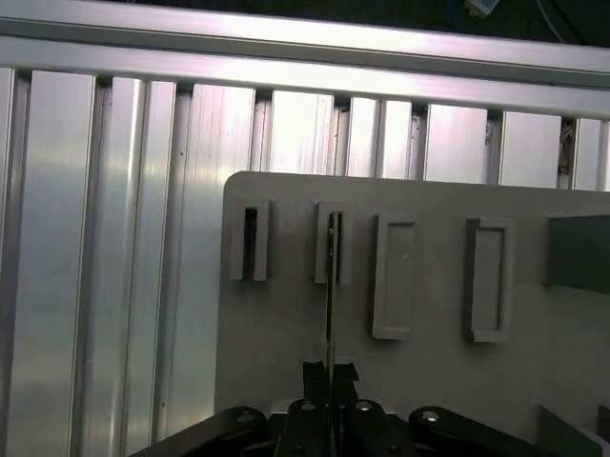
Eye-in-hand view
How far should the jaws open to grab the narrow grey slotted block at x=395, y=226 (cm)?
roughly 1.7 cm

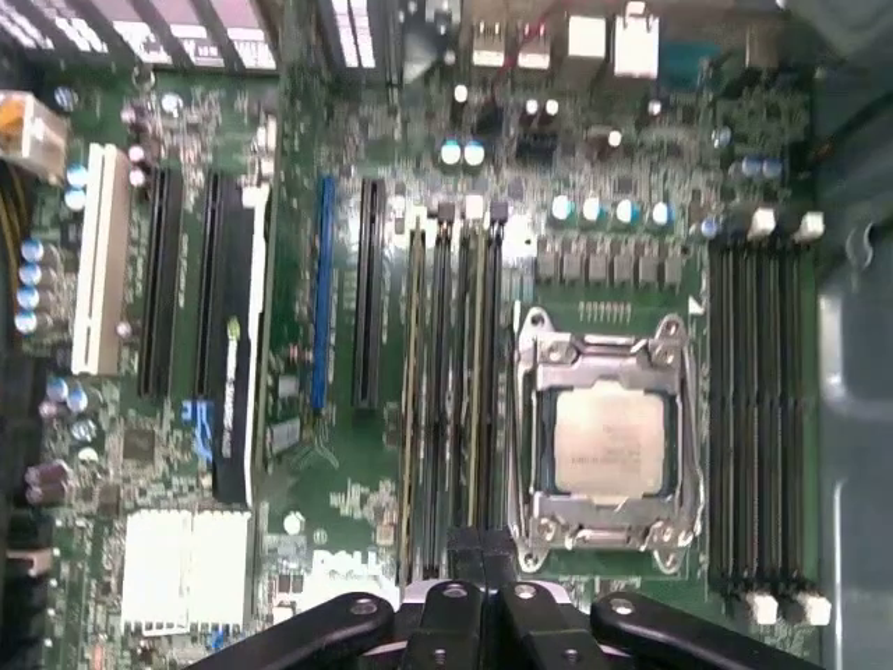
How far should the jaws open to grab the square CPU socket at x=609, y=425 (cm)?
roughly 4.4 cm

